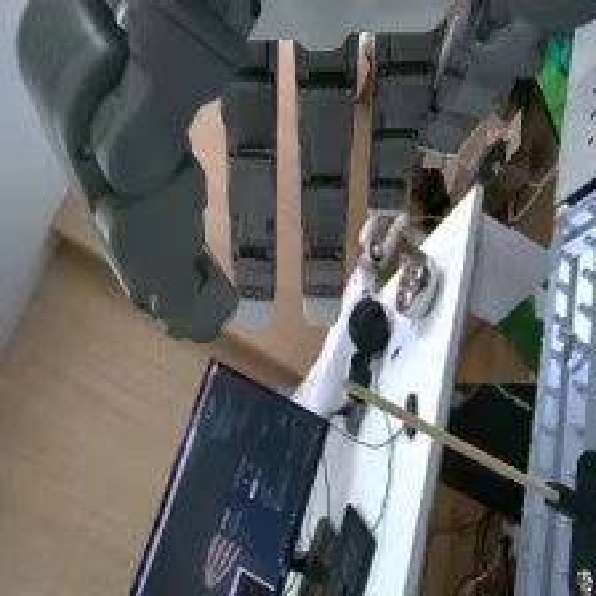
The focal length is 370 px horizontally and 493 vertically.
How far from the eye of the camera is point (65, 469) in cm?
230.5

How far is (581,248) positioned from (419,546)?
39.3cm

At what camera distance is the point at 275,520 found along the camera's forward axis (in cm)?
86.4

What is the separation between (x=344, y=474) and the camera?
0.929 metres

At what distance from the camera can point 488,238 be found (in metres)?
0.722

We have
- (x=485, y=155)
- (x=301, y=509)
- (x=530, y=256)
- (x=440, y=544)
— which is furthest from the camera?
(x=485, y=155)

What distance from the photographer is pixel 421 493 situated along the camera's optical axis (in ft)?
1.848

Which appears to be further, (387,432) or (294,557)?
(294,557)

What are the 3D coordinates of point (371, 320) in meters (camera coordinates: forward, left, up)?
(0.957, -0.182, -0.047)

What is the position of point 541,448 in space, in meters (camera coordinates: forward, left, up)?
(0.294, -0.195, -0.093)

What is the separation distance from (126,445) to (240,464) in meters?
1.870

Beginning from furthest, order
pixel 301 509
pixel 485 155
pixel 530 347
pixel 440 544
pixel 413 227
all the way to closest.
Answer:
pixel 413 227
pixel 485 155
pixel 440 544
pixel 530 347
pixel 301 509

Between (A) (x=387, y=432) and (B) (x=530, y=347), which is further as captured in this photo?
(B) (x=530, y=347)

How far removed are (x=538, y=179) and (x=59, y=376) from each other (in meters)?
3.026

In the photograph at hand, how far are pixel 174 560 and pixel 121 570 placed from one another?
5.876 ft

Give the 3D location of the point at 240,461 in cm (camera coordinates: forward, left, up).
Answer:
(89.2, 15.0, -30.5)

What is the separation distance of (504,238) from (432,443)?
0.367 m

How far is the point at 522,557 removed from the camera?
11.04 inches

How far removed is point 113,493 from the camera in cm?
232.2

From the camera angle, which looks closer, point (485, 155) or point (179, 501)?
point (179, 501)

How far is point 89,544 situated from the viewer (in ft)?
7.330

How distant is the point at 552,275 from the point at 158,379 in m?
2.560

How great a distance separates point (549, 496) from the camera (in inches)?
8.41
